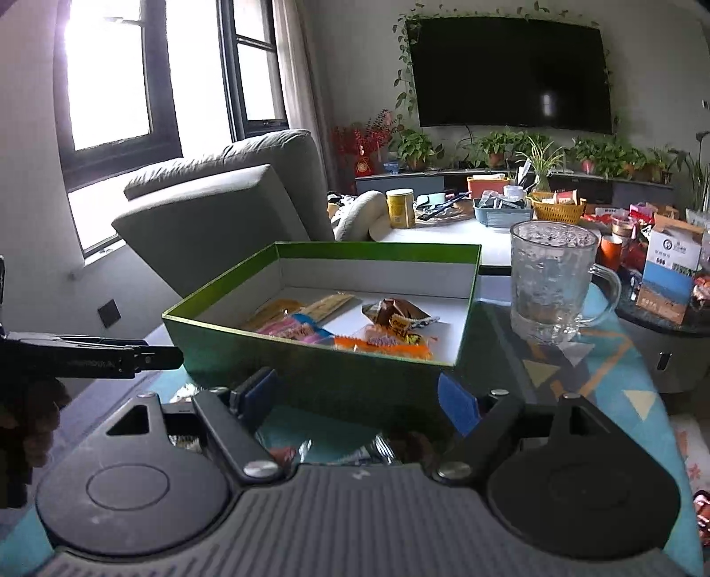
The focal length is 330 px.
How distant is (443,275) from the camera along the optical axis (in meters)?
0.369

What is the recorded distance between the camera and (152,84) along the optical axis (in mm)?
1082

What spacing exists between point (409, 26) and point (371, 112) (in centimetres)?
81.0

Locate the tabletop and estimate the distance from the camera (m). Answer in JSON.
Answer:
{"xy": [510, 355], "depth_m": 0.272}

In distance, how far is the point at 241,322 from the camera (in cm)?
38.9

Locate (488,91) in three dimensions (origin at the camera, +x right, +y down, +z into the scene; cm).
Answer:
(96.7, -151.6, 197.2)

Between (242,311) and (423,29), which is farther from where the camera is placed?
(423,29)

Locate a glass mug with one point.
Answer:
(550, 284)

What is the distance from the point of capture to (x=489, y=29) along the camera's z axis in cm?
170.7

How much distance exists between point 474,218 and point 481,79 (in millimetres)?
1722

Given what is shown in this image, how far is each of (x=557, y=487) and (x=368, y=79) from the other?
9.038 feet

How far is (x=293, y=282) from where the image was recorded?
45.9 cm

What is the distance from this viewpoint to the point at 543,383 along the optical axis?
23.2cm

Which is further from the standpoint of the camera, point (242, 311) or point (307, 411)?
point (242, 311)

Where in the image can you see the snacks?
(381, 339)

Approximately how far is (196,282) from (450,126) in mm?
2185

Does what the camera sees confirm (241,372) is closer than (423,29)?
Yes

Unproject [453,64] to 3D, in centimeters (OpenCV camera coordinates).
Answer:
(70.8, -171.8, 194.3)

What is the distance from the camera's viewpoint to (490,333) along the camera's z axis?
0.307 meters

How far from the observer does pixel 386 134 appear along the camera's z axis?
2.289m
